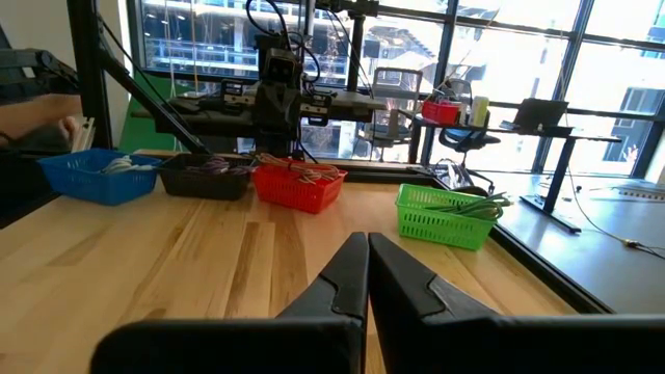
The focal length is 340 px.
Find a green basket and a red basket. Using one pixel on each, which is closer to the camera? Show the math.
Green basket: pixel (434, 226), depth ≈ 52.4 cm
Red basket: pixel (440, 113), depth ≈ 240.6 cm
Depths: 52.4 < 240.6
Closer to the camera: green basket
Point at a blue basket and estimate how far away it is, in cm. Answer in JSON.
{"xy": [75, 177], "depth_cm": 54.3}
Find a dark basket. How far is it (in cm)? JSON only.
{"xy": [188, 183], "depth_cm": 59.5}
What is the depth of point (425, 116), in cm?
256.2
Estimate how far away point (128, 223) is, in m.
0.499
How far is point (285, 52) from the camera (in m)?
0.580
